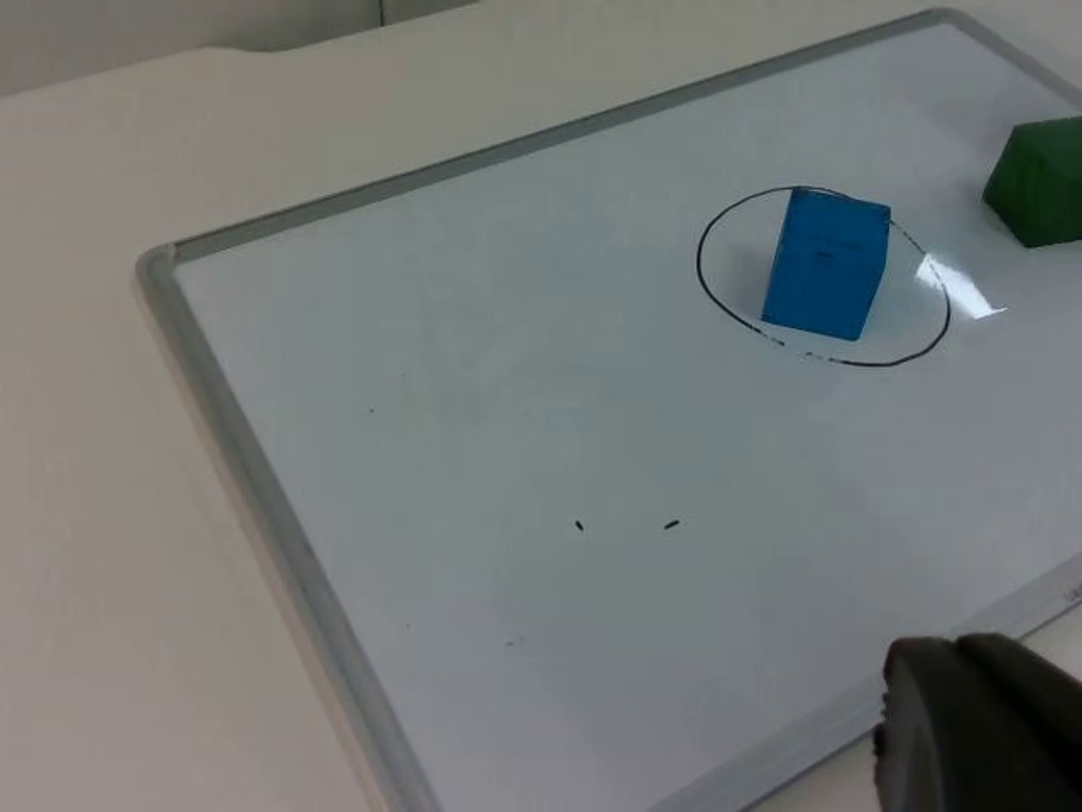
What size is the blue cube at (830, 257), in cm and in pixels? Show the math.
Actual size ≈ 6.8 cm
Edges: (814, 332), (844, 197)
Size in pixels = √((844 − 814)² + (332 − 197)²) = 138 px
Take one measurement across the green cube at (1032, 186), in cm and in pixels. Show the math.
Actual size ≈ 6.6 cm
Edges: (1032, 124), (1032, 246)
Size in pixels = 246 − 124 = 122 px
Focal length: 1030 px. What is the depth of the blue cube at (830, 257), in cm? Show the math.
Distance from the camera = focal length × actual size / size in pixels = 1030 × 6.8 / 138 = 50.8 cm
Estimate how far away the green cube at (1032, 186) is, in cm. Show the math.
Distance from the camera = focal length × actual size / size in pixels = 1030 × 6.6 / 122 = 55.7 cm
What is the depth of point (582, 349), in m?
0.522
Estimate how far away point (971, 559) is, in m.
0.449
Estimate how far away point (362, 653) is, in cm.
41.0
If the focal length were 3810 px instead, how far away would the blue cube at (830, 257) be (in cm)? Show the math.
Distance from the camera = focal length × actual size / size in pixels = 3810 × 6.8 / 138 = 187.7 cm
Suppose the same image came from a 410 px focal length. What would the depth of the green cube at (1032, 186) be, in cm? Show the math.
Distance from the camera = focal length × actual size / size in pixels = 410 × 6.6 / 122 = 22.2 cm
